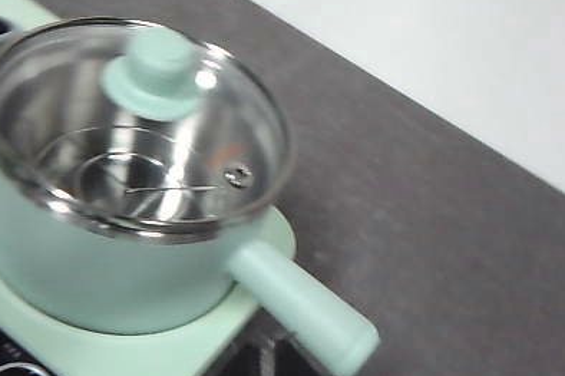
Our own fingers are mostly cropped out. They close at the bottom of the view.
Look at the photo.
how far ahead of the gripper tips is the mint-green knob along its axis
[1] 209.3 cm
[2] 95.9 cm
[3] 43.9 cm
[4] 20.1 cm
4

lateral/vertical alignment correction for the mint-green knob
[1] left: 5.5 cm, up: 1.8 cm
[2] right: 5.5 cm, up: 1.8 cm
1

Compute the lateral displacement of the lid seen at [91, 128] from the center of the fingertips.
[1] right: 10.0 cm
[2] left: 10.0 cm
2

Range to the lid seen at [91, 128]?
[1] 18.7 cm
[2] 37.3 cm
2

